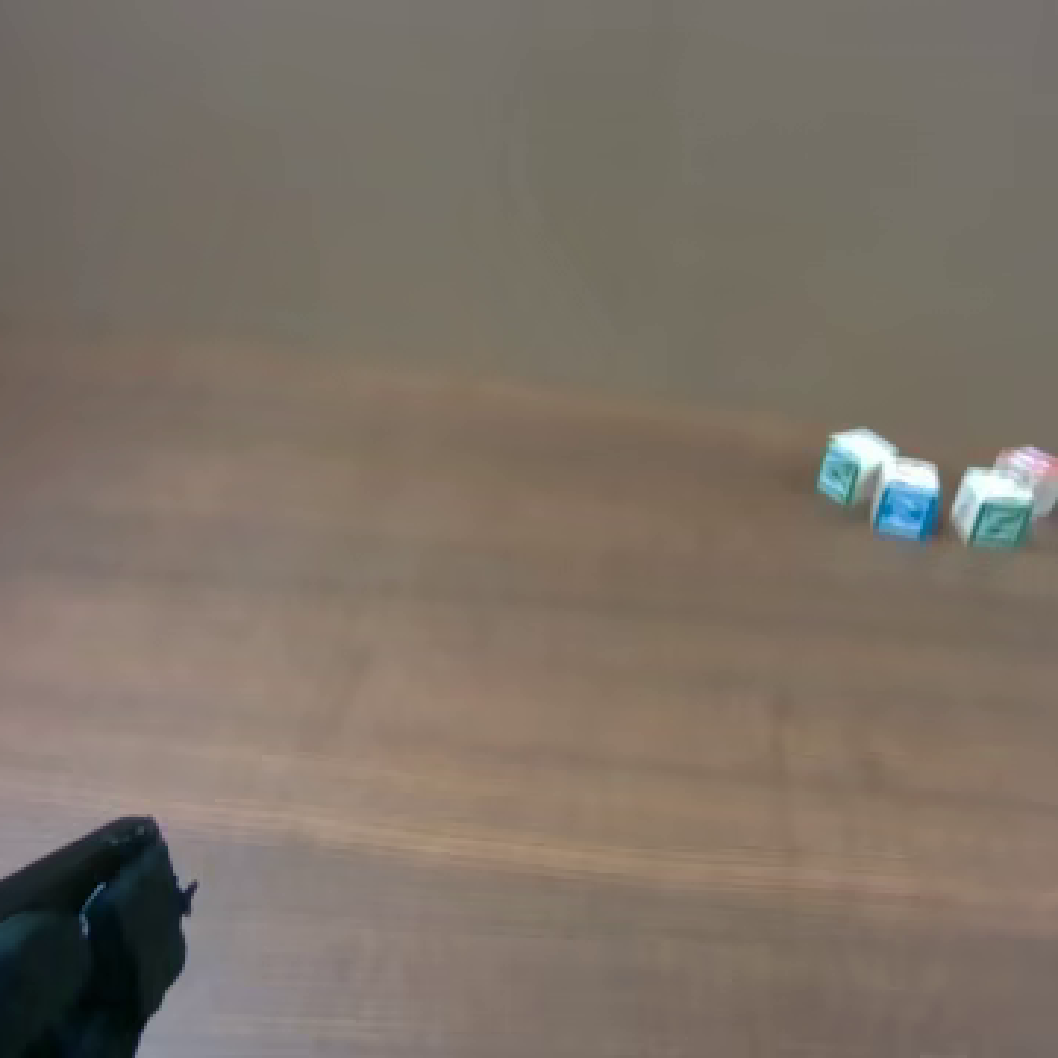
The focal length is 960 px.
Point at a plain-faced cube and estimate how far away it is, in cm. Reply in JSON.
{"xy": [994, 509], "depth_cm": 51.5}
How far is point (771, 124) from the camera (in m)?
0.540
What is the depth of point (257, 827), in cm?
30.0
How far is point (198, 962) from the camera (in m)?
0.260
